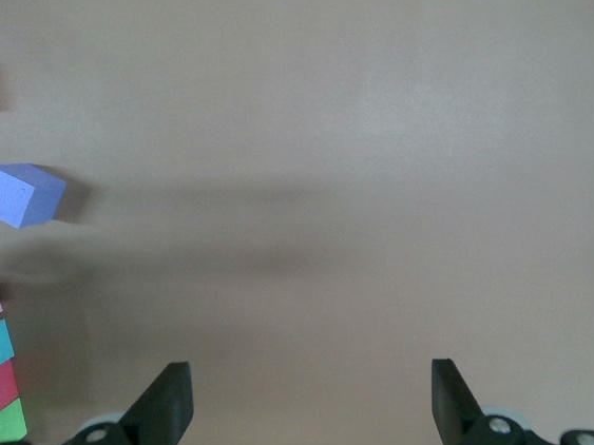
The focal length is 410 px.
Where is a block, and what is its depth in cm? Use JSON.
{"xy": [32, 193], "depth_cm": 49.5}
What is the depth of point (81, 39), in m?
0.530
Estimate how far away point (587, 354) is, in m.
0.602
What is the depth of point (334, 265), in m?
0.579
